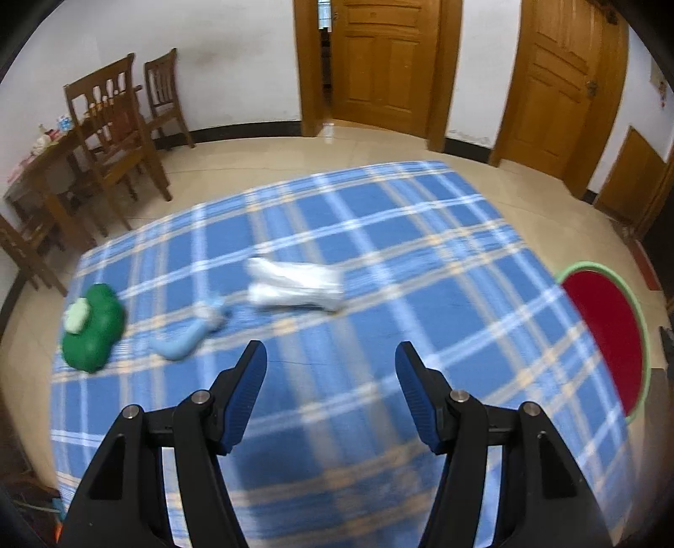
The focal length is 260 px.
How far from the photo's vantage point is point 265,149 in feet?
5.159

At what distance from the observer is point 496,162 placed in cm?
142.2

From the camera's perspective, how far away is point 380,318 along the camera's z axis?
187 millimetres

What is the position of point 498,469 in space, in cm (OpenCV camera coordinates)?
(11.0, 12.7, 11.1)

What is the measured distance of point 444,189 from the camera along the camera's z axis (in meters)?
0.288

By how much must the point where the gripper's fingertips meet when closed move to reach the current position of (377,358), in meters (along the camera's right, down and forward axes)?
(0.030, 0.020, 0.038)

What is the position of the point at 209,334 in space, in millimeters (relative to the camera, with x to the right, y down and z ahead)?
(-96, 43, 180)

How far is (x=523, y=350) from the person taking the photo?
161mm

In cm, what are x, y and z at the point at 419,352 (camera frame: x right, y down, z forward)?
(6.0, 5.1, 17.0)

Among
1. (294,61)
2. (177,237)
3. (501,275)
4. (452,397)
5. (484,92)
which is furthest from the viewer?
(294,61)

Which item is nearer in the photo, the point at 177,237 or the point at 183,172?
the point at 177,237

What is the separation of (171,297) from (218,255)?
0.202 ft

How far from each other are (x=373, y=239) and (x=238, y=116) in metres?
1.944

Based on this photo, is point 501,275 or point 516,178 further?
point 516,178

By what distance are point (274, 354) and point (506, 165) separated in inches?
81.63

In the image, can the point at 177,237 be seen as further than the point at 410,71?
No

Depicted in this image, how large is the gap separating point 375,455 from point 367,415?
2.8 cm

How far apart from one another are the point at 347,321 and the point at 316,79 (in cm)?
183.8

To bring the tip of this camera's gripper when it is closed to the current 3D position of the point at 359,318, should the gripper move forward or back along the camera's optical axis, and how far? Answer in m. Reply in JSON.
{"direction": "forward", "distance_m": 0.058}

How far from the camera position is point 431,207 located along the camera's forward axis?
265mm

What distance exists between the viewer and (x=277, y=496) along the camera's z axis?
0.113 meters

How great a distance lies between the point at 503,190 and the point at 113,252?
174.7 centimetres

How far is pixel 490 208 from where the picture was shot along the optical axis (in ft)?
0.876

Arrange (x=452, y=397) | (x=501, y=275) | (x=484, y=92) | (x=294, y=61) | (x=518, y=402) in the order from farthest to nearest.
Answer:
(x=294, y=61) → (x=484, y=92) → (x=501, y=275) → (x=518, y=402) → (x=452, y=397)

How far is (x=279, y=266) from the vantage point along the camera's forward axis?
181 millimetres

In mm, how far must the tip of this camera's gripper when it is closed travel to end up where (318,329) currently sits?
54

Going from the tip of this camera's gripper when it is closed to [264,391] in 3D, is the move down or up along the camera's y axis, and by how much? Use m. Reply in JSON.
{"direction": "down", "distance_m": 0.040}
